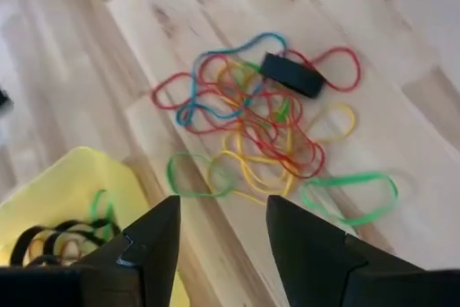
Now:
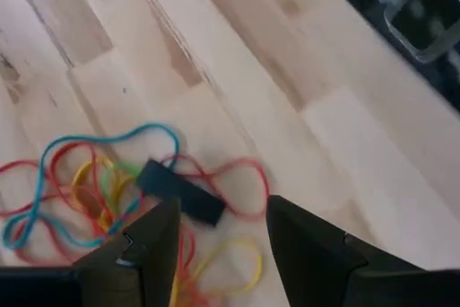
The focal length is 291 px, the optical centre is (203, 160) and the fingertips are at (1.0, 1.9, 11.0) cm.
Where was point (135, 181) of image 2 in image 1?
[259, 69]
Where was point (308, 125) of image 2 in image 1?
[396, 9]
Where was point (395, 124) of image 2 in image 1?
out of view
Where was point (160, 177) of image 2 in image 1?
[275, 66]
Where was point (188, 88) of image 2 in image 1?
[291, 2]
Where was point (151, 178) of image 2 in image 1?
[269, 65]
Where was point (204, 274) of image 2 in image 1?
[310, 129]
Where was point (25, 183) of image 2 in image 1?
[184, 87]
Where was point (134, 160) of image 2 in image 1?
[255, 59]
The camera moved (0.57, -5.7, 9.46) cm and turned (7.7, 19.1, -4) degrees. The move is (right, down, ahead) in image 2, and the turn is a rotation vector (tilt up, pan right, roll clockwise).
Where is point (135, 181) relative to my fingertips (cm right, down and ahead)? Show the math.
Match in image 1: (259, 69)
Lens distortion: small
With the camera's turn undone = (259, 69) rotated by (-7.7, -19.1, 4) degrees = (165, 112)
Parallax in y = 112 - 181 = -69 px
Pixels from centre = 112 - 160 = -48 px
Depth = (focal length * move down - pixels from centre * move ahead) / parallax = (291 * (-5.7) - (-48) * 9.46) / (-69) = (-1658.7 - (-454.08)) / (-69) = -1204.62 / (-69) = 17.5 cm
Right of the camera = (x - centre x) * depth / focal length = (135 - 203) * 17.5 / 291 = -4.1 cm
Down from the camera = (y - centre y) * depth / focal length = (181 - 160) * 17.5 / 291 = 1.3 cm
Offset = (right, down, depth) - fingertips = (-4.1, 1.3, 17.5) - (1.0, 1.9, 11.0) = (-5.1, -0.6, 6.5) cm
Would closing now pinch that exact spot? no
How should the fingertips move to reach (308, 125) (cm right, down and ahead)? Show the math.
Match in image 1: (396, 9)
Lens distortion: small
With the camera's turn undone = (396, 9) rotated by (-7.7, -19.1, 4) degrees = (279, 81)
Parallax in y = 81 - 125 = -44 px
Pixels from centre = 81 - 160 = -79 px
Depth = (focal length * move down - pixels from centre * move ahead) / parallax = (291 * (-5.7) - (-79) * 9.46) / (-44) = (-1658.7 - (-747.34)) / (-44) = -911.36 / (-44) = 20.7 cm
Right of the camera = (x - centre x) * depth / focal length = (308 - 203) * 20.7 / 291 = 7.5 cm
Down from the camera = (y - centre y) * depth / focal length = (125 - 160) * 20.7 / 291 = -2.5 cm
Offset = (right, down, depth) - fingertips = (7.5, -2.5, 20.7) - (1.0, 1.9, 11.0) = (6.5, -4.4, 9.7) cm
Would closing now pinch that exact spot? no
